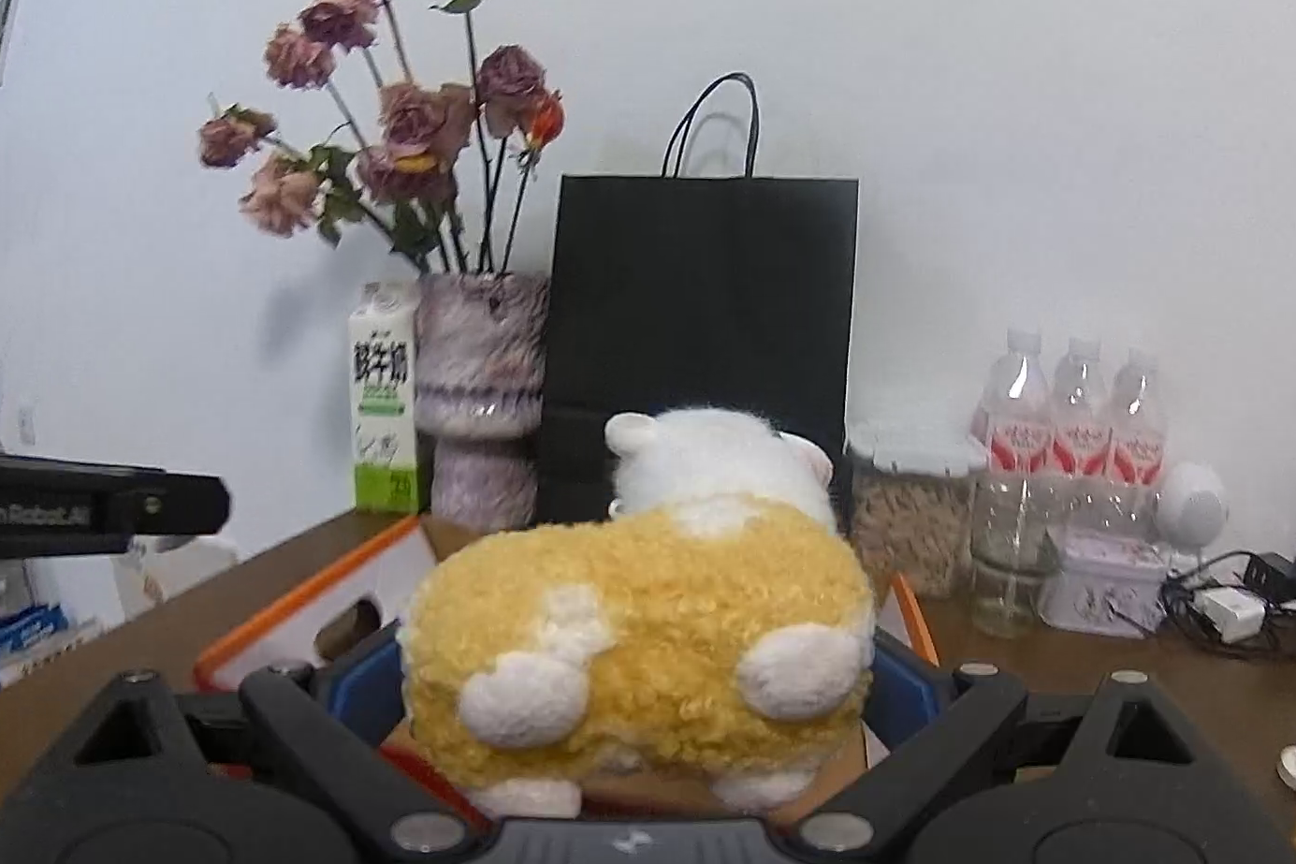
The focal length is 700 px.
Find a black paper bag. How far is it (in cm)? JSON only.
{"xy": [700, 313], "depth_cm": 54.1}
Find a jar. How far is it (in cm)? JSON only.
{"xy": [915, 519], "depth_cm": 52.4}
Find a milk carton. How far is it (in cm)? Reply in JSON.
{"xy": [386, 425], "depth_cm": 67.2}
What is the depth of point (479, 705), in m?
0.098
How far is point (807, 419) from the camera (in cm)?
52.6
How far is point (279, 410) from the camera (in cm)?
84.6
